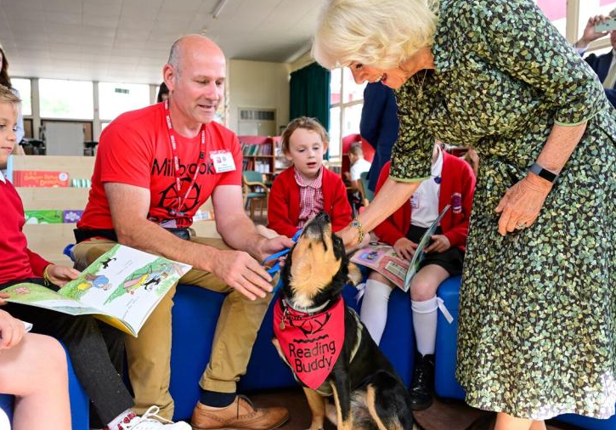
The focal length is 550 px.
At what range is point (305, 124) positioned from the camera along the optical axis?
2951 mm

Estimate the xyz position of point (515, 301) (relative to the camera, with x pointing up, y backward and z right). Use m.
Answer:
(-0.21, -1.37, 0.51)

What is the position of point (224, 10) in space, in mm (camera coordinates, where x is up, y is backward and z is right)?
(3454, -9333, -1418)

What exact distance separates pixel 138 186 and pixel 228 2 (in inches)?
310

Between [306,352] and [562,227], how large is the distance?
79 cm

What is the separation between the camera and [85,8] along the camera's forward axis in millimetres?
8877

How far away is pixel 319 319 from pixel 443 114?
2.31 ft

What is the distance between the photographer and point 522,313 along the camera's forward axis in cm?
136

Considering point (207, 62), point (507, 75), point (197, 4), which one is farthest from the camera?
point (197, 4)

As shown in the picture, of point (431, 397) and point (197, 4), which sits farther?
point (197, 4)

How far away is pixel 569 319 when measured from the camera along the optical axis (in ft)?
4.41

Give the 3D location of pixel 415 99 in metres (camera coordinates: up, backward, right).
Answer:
(0.32, -1.53, 0.29)

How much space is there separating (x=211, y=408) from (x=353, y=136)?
756 cm

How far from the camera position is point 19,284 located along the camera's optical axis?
133cm

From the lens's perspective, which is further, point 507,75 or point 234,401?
point 234,401

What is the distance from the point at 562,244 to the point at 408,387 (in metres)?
1.15

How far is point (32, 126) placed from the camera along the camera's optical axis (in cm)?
1418

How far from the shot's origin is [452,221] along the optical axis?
101 inches

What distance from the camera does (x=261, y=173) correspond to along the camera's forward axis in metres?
11.5

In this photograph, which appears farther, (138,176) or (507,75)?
(138,176)

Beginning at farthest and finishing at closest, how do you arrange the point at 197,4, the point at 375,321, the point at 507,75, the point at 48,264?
the point at 197,4 > the point at 375,321 > the point at 48,264 > the point at 507,75

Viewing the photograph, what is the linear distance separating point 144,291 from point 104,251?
0.48 metres

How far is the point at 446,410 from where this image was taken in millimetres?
2202
